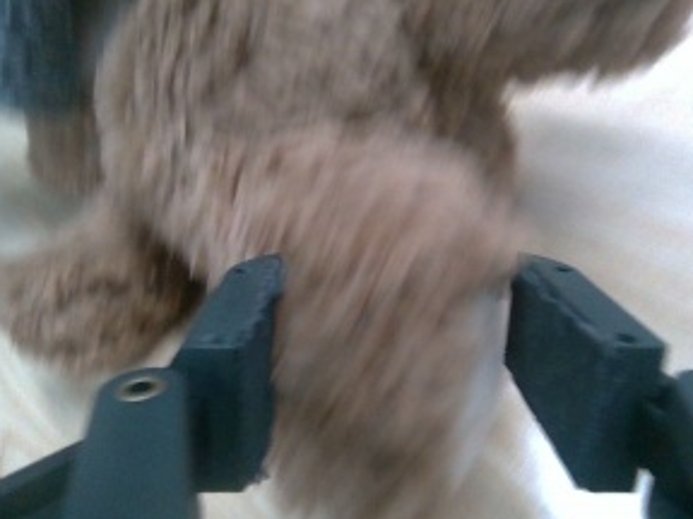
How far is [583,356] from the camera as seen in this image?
0.073m

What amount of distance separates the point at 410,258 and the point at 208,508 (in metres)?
0.112

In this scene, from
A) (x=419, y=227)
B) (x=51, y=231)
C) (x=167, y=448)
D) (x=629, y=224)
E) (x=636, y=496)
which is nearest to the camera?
(x=167, y=448)

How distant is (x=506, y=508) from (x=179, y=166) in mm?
126

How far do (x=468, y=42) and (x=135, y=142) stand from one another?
103 millimetres

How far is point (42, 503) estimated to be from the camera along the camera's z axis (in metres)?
0.056

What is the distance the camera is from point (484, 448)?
14.4cm

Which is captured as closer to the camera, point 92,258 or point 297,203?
point 297,203

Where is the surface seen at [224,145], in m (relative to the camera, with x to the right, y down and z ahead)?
(-0.032, -0.030, 0.138)

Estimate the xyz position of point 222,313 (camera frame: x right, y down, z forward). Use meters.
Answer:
(-0.018, 0.008, 0.077)

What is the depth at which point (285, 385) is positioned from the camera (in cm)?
8.9

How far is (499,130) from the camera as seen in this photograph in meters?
0.174

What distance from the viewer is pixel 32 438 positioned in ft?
0.628

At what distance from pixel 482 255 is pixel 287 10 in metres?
0.090

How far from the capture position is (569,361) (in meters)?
0.076

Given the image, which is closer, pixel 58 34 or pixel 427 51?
pixel 427 51

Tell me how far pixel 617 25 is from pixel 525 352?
0.355ft

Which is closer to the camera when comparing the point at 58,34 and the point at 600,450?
the point at 600,450

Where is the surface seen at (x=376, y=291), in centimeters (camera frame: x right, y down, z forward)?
(0.5, 0.5, 8.8)

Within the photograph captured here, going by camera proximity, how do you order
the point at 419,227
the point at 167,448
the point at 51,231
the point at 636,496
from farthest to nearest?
the point at 51,231
the point at 636,496
the point at 419,227
the point at 167,448

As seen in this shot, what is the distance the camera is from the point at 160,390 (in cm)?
6.3

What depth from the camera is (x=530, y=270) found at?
0.305ft
